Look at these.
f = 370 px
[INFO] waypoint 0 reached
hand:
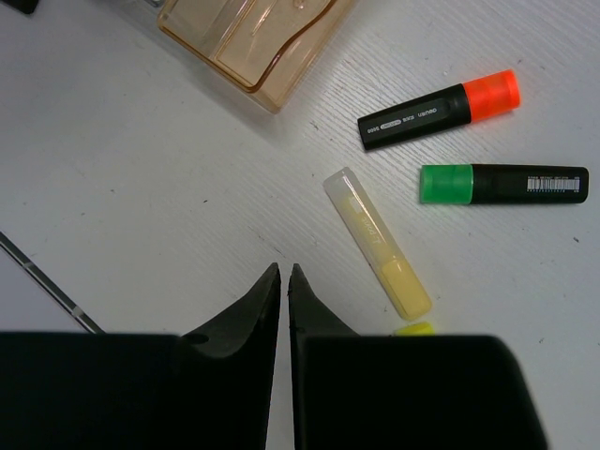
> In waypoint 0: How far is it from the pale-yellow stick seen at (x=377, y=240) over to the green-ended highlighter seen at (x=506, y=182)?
Best guess: 9.2 cm.
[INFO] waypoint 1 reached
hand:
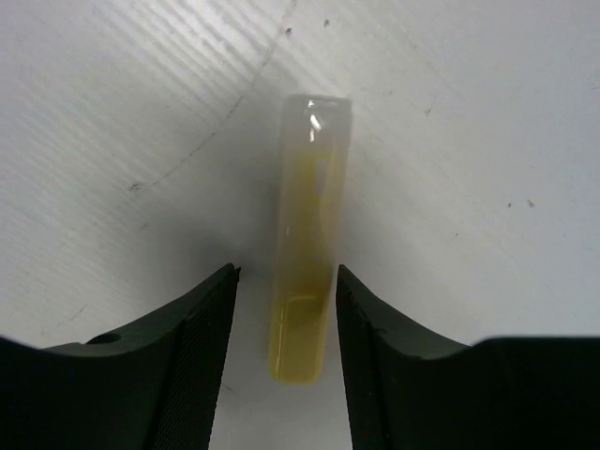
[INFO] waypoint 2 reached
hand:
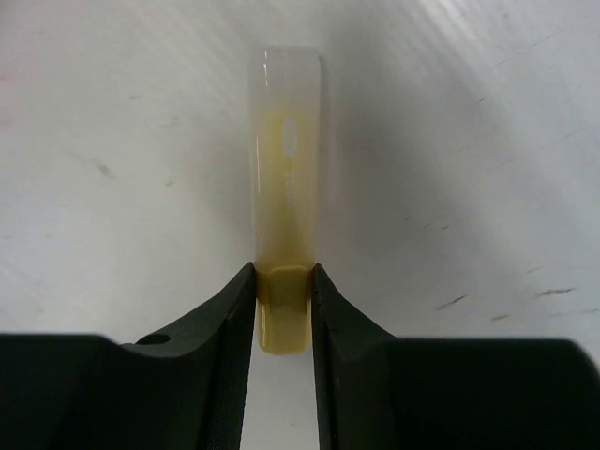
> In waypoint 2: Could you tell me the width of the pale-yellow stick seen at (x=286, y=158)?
Roughly 2.5 cm.
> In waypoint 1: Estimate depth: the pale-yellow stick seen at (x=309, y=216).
Maybe 13.9 cm.
